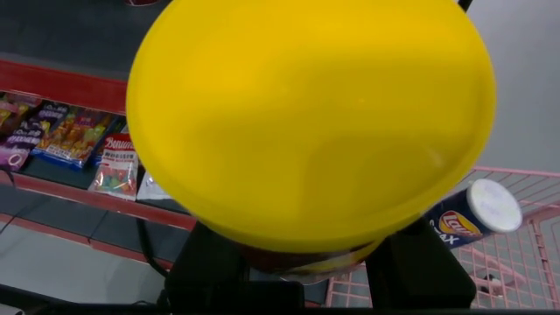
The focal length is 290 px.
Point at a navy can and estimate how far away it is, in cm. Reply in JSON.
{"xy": [477, 213], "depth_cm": 34.8}
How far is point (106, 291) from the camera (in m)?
1.049
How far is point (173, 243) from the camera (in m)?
1.041
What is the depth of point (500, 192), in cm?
36.2
